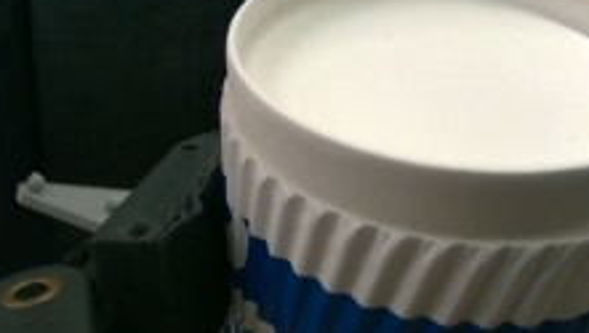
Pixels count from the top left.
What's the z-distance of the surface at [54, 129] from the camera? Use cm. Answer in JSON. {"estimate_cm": 127.9}
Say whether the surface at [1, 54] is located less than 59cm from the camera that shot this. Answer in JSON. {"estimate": false}
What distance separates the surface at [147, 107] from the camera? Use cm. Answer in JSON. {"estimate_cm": 134.0}
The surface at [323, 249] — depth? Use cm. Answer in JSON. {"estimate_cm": 6.0}
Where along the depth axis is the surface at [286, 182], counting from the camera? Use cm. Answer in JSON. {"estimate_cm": 6.2}
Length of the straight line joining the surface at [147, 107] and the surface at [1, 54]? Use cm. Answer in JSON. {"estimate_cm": 29.4}
